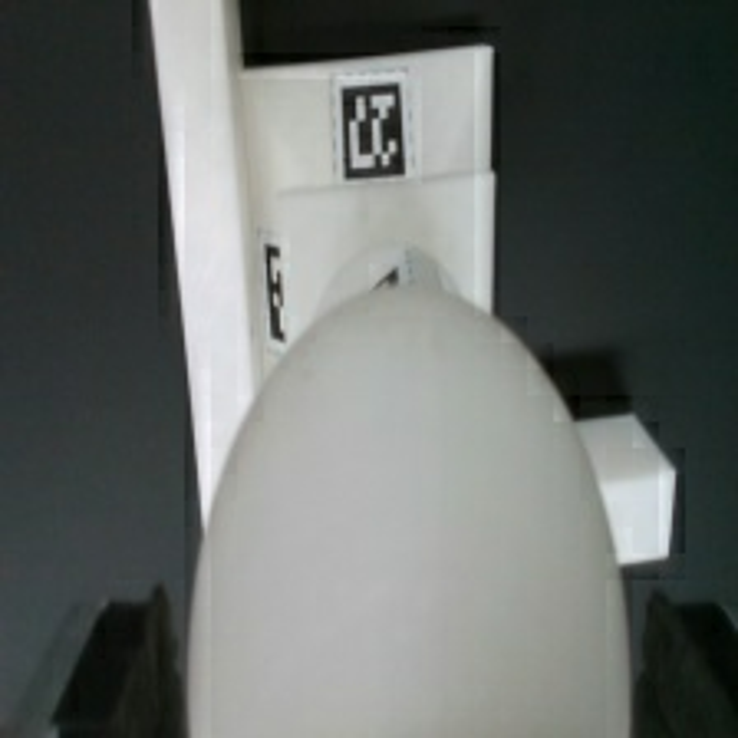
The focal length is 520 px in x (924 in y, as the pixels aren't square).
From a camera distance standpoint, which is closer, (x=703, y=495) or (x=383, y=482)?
(x=383, y=482)

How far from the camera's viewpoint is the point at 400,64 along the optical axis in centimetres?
17.8

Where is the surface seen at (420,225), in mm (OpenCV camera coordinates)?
(12, -20, 134)

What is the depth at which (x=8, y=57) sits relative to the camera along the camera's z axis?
0.176 meters

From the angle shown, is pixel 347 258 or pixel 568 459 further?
pixel 347 258

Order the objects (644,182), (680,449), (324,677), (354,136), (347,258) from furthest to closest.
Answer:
(680,449) > (644,182) > (354,136) > (347,258) > (324,677)

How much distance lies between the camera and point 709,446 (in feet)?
0.745

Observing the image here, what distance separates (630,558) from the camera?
0.197m

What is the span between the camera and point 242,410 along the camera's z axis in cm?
17.7

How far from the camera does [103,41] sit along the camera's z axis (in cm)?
17.7

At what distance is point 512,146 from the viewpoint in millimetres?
195

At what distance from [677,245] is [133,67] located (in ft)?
0.681

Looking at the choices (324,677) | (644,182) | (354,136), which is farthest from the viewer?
(644,182)

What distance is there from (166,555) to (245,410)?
0.069m

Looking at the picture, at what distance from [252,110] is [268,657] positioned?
0.140 metres

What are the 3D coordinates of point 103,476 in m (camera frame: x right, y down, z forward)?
(-0.108, 0.025, 0.208)

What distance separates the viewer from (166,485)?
0.211 meters

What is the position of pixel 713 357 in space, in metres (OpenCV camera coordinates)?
(0.142, -0.001, 0.219)

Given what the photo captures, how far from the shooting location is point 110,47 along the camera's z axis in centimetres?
17.8

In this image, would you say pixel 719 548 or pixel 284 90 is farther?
pixel 719 548

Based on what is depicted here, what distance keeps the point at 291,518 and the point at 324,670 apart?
0.011 meters

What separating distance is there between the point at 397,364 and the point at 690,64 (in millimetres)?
183

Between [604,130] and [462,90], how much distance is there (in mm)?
59
